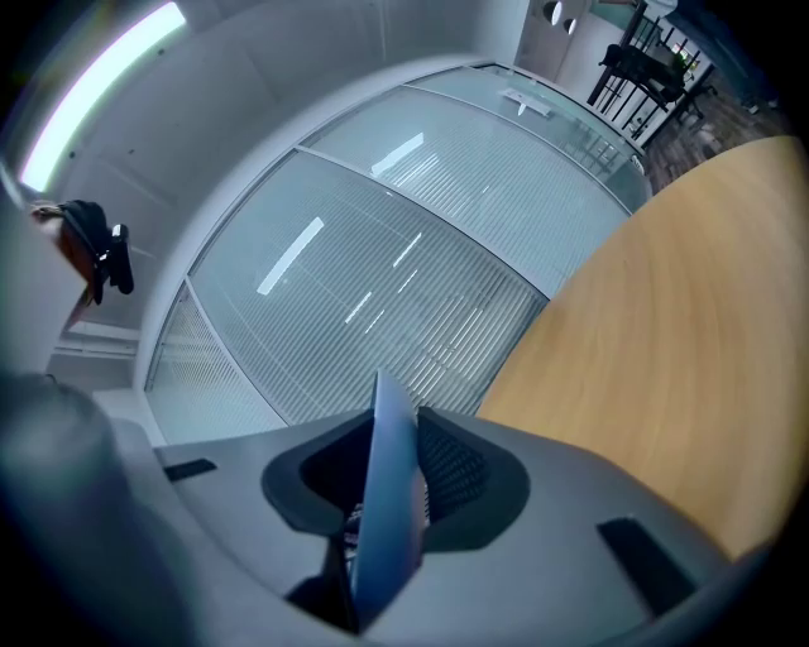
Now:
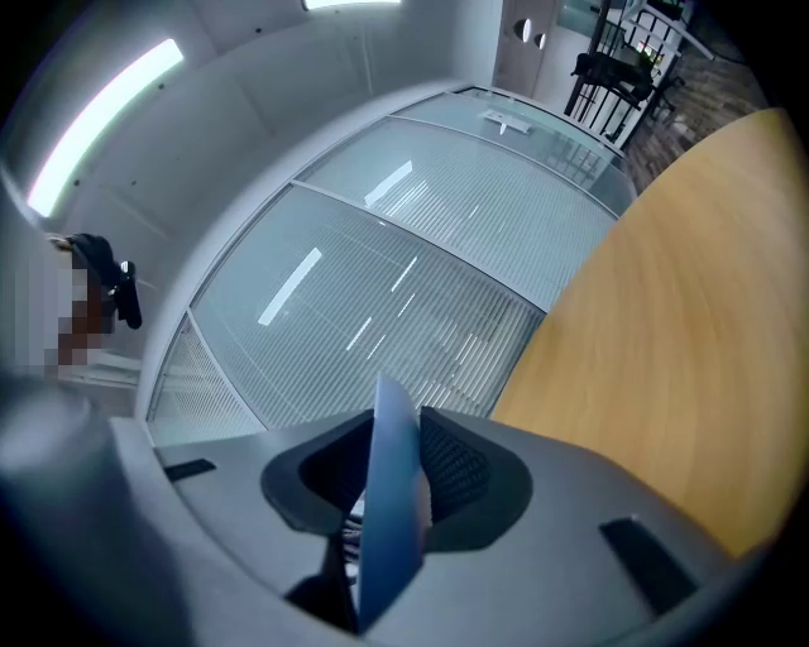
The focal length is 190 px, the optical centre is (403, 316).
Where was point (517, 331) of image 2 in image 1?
[519, 315]
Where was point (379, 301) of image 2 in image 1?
[382, 273]
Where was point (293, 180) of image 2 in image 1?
[298, 145]
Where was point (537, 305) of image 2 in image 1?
[541, 290]
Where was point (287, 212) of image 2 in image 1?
[290, 179]
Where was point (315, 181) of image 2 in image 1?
[321, 147]
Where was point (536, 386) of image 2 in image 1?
[533, 371]
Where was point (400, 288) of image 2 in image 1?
[403, 262]
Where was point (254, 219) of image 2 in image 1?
[256, 185]
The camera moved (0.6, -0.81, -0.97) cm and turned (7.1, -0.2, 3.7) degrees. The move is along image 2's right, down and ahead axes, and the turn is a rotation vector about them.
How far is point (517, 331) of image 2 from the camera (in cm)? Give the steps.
Same point in image 1: (519, 315)
Lens distortion: too large to triangulate
Depth by eye ~ 69.9 cm
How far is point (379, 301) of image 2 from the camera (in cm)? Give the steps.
Same point in image 1: (382, 273)
Lens distortion: small
Corrected for the turn = (382, 273) rotated by (-7.1, 0.2, -3.7) degrees = (381, 299)
Parallax in x = 381 - 379 = 2 px, too small to triangulate
Depth by eye ~ 77.4 cm
